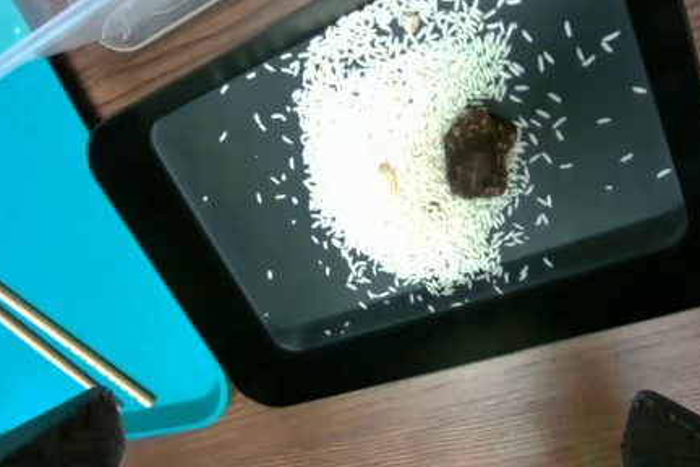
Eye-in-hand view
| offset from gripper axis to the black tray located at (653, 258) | right: 5.6 in, then down: 2.1 in |
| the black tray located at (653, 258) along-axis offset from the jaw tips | 6.4 in |
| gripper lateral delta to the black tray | right: 5.6 in |
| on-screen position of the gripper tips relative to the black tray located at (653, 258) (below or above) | below |
